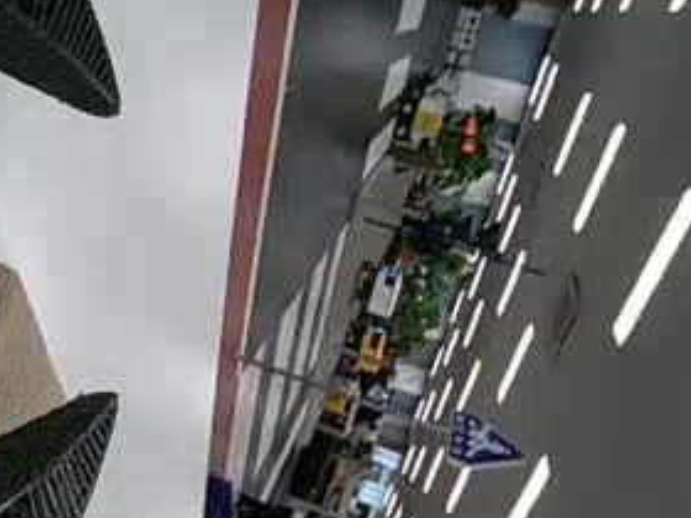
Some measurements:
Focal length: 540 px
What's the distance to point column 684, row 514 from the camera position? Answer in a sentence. In camera coordinates, point column 684, row 514 has a depth of 2.88 m.
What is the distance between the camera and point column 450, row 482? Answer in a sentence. Measured from the camera, point column 450, row 482 is 7.40 m away.
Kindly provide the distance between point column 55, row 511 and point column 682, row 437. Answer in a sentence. The distance from point column 55, row 511 to point column 682, row 437 is 3.68 m.
